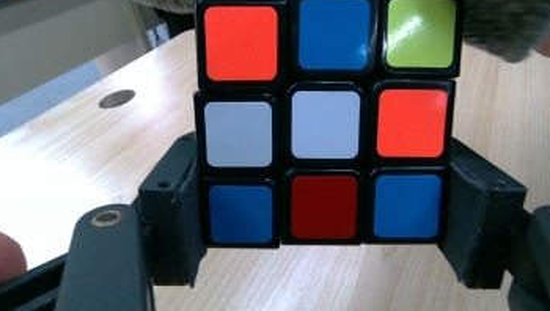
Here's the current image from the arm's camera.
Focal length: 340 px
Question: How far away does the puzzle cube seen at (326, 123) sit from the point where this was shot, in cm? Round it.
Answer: About 8 cm.

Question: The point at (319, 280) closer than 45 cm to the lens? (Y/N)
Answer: Y.

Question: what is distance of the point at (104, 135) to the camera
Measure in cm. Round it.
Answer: About 39 cm.

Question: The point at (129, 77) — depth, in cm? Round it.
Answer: About 51 cm.

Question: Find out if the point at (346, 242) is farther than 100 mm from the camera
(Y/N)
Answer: N.

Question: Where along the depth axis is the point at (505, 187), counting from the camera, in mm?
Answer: About 69 mm.

